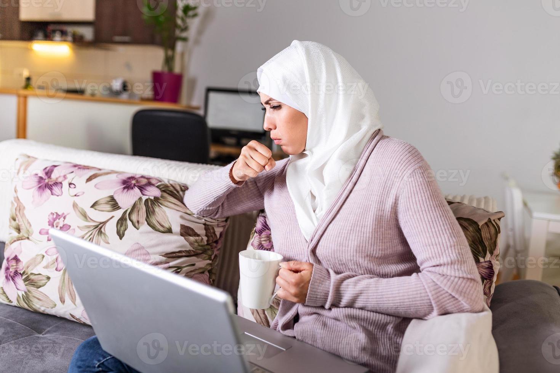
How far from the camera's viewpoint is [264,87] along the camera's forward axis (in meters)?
1.22

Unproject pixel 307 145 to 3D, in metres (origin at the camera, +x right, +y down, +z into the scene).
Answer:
(0.07, -0.10, 1.22)

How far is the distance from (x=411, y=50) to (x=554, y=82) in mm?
922

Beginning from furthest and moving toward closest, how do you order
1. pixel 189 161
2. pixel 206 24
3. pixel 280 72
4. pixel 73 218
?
pixel 206 24, pixel 189 161, pixel 73 218, pixel 280 72

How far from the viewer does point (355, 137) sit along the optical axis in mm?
1161

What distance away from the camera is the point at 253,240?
1400 mm

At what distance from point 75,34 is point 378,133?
4424 mm

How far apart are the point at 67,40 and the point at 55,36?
13 cm

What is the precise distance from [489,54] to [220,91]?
6.96 feet

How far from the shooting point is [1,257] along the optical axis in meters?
1.69

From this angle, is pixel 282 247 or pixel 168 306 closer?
pixel 168 306

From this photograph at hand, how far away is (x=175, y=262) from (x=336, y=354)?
52 cm

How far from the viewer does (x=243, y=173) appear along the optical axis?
1265 millimetres

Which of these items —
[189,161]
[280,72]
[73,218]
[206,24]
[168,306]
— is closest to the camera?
[168,306]

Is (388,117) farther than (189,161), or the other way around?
(388,117)

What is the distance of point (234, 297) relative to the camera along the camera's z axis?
1604 millimetres

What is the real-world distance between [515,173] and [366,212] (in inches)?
102

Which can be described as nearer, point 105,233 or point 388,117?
point 105,233

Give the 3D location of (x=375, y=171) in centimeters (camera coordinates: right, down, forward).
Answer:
(21, -3, 110)

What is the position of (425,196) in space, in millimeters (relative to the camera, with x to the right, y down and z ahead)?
(287, 21, 1011)

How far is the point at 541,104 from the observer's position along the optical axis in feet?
10.5

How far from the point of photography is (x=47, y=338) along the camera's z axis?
1312 millimetres

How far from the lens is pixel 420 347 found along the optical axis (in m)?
0.92
